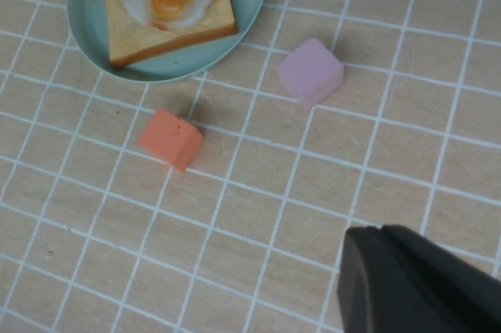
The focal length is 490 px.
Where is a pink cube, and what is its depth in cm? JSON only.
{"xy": [310, 70], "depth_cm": 37.2}
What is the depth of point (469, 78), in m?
0.371
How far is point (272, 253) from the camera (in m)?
0.376
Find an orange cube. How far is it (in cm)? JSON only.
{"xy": [172, 140], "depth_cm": 38.7}
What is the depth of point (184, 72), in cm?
43.4
